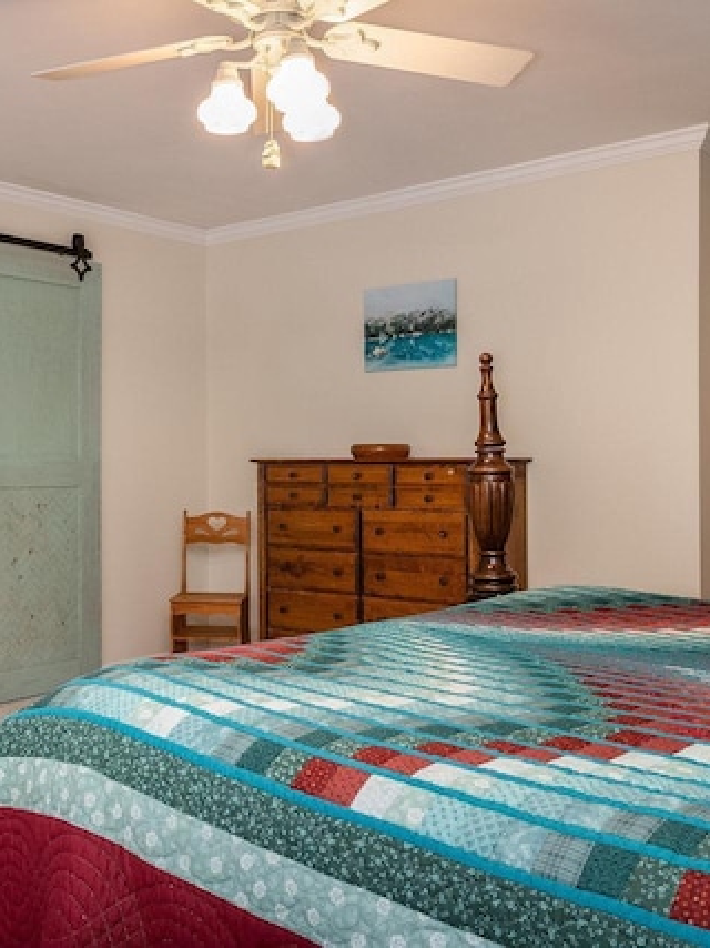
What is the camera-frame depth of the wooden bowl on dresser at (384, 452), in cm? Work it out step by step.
Edge pixels: (350, 452), (410, 452)
Actual span across the view ≈ 27.4 cm
Apparent span = 410 − 350 = 60 px
Focal length ≈ 1040 px
Depth = focal length × actual span ÷ apparent span = 1040 × 27.4 ÷ 60 = 474.9 cm
